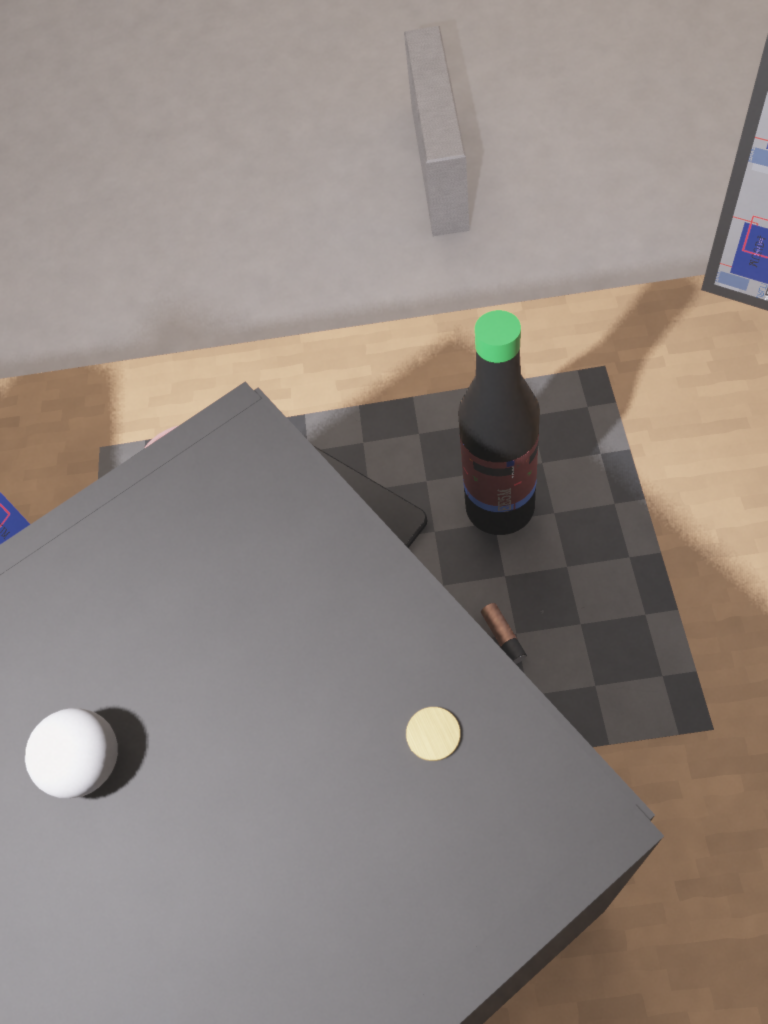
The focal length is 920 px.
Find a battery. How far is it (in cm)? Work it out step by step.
Position in the image: (503, 633)
Opposite edges: (487, 606), (520, 661)
Span in pixels = sqrt((520 - 487)**2 + (661 - 606)**2) = 64 px
Physical span ~ 5.1 cm
Depth = focal length * physical span / span in pixels = 920 * 5.1 / 64 = 73.3 cm
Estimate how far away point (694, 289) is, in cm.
89.0
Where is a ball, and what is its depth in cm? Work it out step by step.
Position in the image: (71, 753)
Opposite edges: (26, 753), (117, 753)
Span in pixels = 117 - 26 = 91 px
Physical span ~ 3.9 cm
Depth = focal length * physical span / span in pixels = 920 * 3.9 / 91 = 39.4 cm
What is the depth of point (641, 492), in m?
0.79
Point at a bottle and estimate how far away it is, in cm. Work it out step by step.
Position in the image: (499, 430)
Opposite edges: (459, 422), (538, 422)
Span in pixels = 538 - 459 = 79 px
Physical span ~ 5.7 cm
Depth = focal length * physical span / span in pixels = 920 * 5.7 / 79 = 66.4 cm
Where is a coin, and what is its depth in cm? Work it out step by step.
Position in the image: (433, 734)
Opposite edges: (406, 734), (459, 734)
Span in pixels = 459 - 406 = 53 px
Physical span ~ 2.4 cm
Depth = focal length * physical span / span in pixels = 920 * 2.4 / 53 = 41.7 cm
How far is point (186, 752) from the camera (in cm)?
43.4
